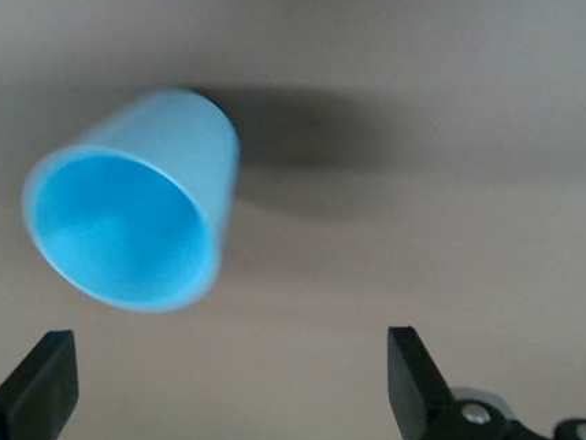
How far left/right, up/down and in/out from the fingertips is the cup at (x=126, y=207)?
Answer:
Left by 5.8 centimetres; up by 1.7 centimetres; forward by 9.8 centimetres
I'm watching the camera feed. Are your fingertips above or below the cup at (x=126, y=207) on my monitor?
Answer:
Below
